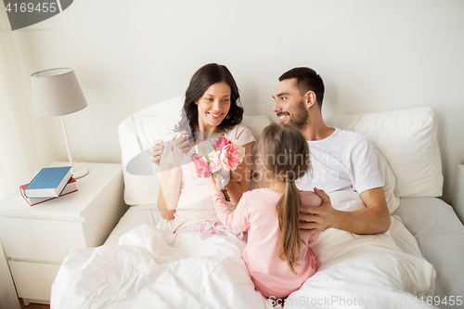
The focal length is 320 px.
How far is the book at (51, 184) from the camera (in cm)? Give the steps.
Opposite edges: (25, 196), (71, 167)
True size: about 28.5 cm
Size in pixels = sqrt((71 - 25)^2 + (196 - 167)^2) = 54 px
Distance = focal length * true size / size in pixels = 320 * 28.5 / 54 = 168.9 cm
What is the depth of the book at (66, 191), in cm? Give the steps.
Opposite edges: (22, 197), (75, 179)
True size: about 30.6 cm
Size in pixels = sqrt((75 - 22)^2 + (197 - 179)^2) = 56 px
Distance = focal length * true size / size in pixels = 320 * 30.6 / 56 = 174.9 cm
